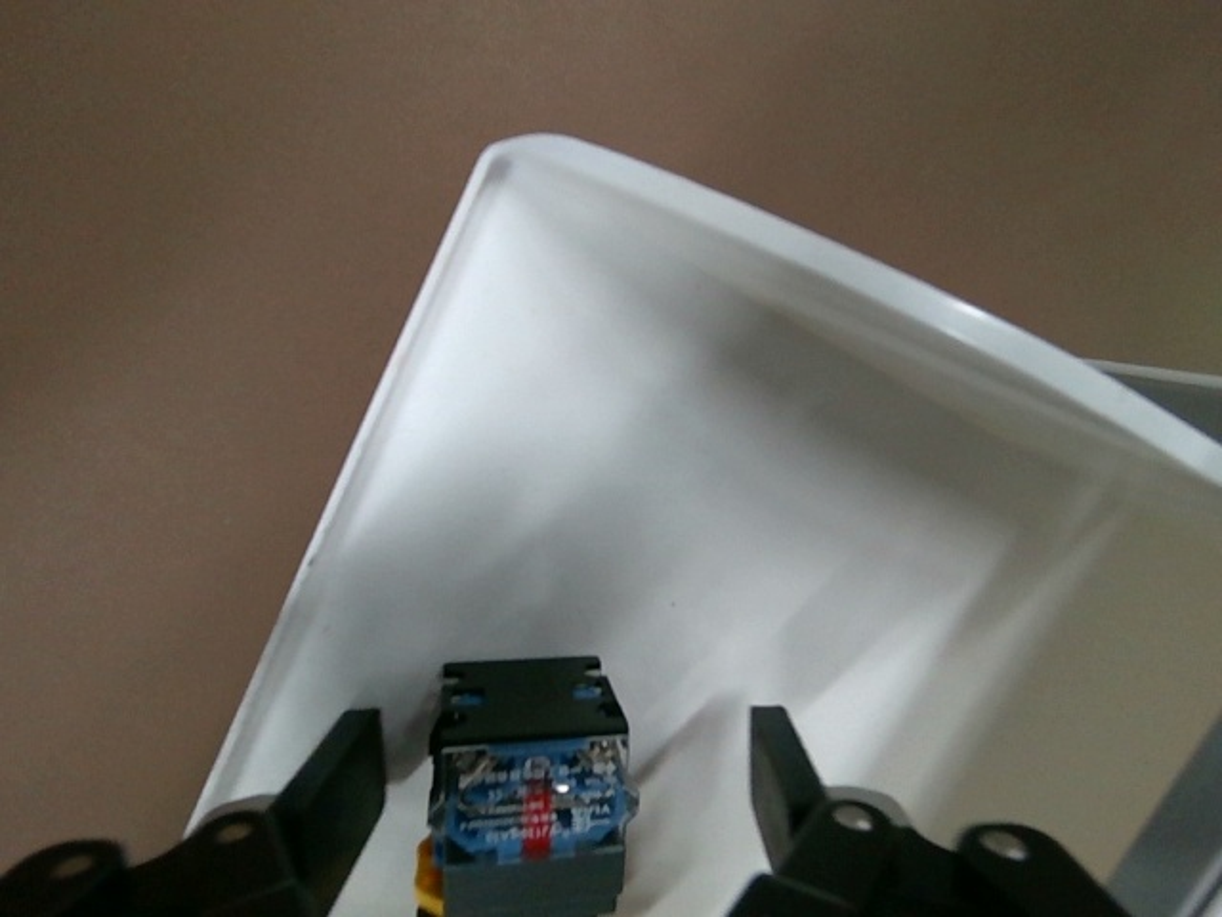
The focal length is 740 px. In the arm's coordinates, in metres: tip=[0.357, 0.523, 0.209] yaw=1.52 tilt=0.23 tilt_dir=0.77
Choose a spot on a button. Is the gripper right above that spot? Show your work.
Button: at (529, 791)
Spot straight below the gripper: (567, 730)
Offset right in the picture: about -0.011 m
Offset up in the picture: about 0.010 m, ignoring height (the point only appears below the landing spot because of the viewpoint)
Picture right, in the arm's axes = (cos(yaw), sin(yaw)) = (cos(1.52), sin(1.52)) = (0.051, 0.999)
Picture up, in the arm's axes = (-sin(yaw), cos(yaw)) = (-0.999, 0.051)
Move = offset right * picture right + offset up * picture up = -0.011 * (0.051, 0.999) + 0.010 * (-0.999, 0.051) = (-0.011, -0.010) m
Target = tip + move = (0.357, 0.523) + (-0.011, -0.010) = (0.346, 0.513) m
Length of the move = sqrt((-0.011)^2 + (-0.010)^2) = 0.015 m
Lined up (within 0.02 m)? 0.015 < 0.02, so yes
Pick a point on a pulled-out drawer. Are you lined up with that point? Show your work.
Pulled-out drawer: at (631, 480)
Spot straight below the gripper: (567, 730)
Offset right in the picture: about 0.014 m
Offset up in the picture: about 0.058 m
Picture right, in the arm's axes = (cos(yaw), sin(yaw)) = (cos(1.52), sin(1.52)) = (0.051, 0.999)
Picture up, in the arm's axes = (-sin(yaw), cos(yaw)) = (-0.999, 0.051)
Move = offset right * picture right + offset up * picture up = 0.014 * (0.051, 0.999) + 0.058 * (-0.999, 0.051) = (-0.057, 0.017) m
Target = tip + move = (0.357, 0.523) + (-0.057, 0.017) = (0.300, 0.540) m
Length of the move = sqrt((-0.057)^2 + 0.017^2) = 0.059 m
Lined up (within 0.02 m)? 0.059 >= 0.02, so no
